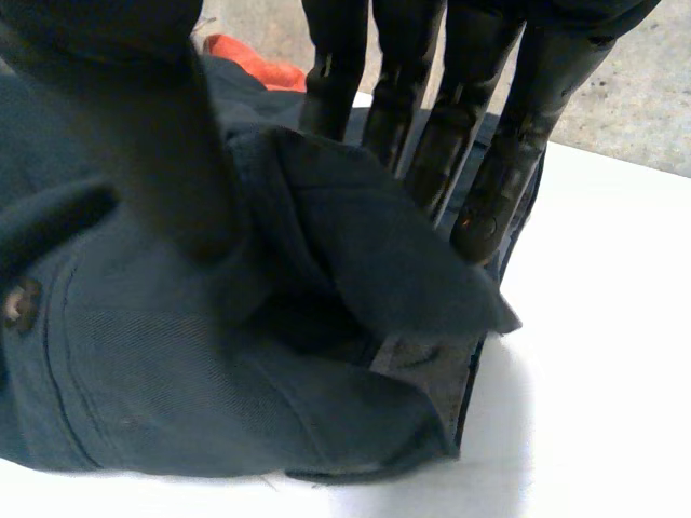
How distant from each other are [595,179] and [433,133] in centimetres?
38.7

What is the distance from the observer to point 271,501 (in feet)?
0.449

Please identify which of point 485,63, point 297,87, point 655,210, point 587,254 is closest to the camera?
point 485,63

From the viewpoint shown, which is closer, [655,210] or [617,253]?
[617,253]

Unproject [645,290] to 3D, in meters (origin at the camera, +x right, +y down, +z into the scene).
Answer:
(0.188, 0.022, 0.262)

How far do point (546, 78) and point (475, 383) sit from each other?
12.9 centimetres

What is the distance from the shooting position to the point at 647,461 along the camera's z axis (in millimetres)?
162

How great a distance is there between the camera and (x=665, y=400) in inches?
7.42

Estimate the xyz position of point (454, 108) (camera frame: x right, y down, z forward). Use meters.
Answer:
(0.033, -0.043, 0.123)

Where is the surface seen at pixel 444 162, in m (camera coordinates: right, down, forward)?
(0.030, -0.028, 0.126)

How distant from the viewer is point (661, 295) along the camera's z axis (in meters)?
0.260

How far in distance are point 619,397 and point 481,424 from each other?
0.230 feet

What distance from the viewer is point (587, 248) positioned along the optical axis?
30.0 centimetres

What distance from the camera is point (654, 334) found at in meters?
0.227

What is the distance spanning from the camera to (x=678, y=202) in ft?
1.327

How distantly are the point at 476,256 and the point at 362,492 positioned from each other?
88 millimetres

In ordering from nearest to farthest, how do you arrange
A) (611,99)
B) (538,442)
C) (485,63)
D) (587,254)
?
(485,63), (538,442), (587,254), (611,99)

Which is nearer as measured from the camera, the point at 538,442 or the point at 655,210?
the point at 538,442

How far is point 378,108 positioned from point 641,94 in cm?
49.2

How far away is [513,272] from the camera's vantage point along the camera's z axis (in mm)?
263

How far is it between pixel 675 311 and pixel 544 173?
0.216m

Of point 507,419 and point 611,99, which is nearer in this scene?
point 507,419

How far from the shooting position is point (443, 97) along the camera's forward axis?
0.125 metres
